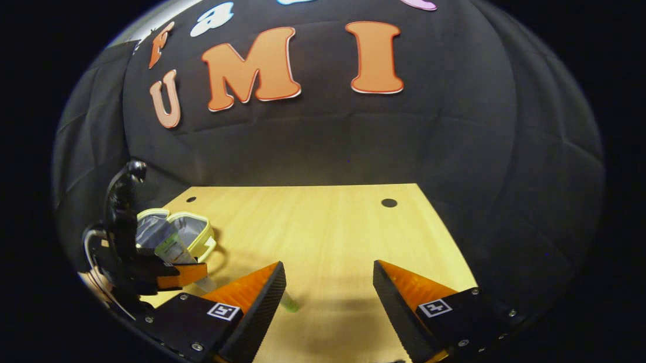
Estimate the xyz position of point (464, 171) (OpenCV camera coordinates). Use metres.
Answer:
(0.555, -0.047, 0.584)

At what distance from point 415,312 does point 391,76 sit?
0.64m

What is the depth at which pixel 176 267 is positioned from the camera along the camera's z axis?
203 millimetres

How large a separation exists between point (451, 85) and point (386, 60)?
0.25 metres

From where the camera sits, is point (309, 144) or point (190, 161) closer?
point (309, 144)

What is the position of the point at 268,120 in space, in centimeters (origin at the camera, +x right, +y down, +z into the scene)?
(-19.2, -24.4, 61.0)

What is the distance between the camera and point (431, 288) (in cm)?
8.9

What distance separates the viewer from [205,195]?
0.75m

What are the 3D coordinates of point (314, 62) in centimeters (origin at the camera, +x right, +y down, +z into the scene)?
(-2.7, -42.5, 47.5)

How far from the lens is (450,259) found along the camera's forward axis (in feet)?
1.09

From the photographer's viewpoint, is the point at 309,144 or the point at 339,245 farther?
the point at 309,144

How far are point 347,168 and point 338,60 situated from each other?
44.5 centimetres

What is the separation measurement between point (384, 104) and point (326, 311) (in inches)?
25.68

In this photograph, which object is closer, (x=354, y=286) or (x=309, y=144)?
(x=354, y=286)

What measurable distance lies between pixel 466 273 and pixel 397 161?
502mm

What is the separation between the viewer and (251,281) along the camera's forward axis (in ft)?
0.37

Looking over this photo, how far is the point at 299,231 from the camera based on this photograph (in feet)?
1.65

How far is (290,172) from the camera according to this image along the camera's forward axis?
0.74 metres

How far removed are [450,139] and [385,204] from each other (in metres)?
0.38

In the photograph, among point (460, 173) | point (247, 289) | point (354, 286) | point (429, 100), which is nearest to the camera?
point (247, 289)

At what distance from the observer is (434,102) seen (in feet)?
1.66

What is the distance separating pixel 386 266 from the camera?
131mm

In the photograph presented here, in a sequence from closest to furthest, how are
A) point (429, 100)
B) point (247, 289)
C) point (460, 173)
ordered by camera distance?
point (247, 289) < point (429, 100) < point (460, 173)
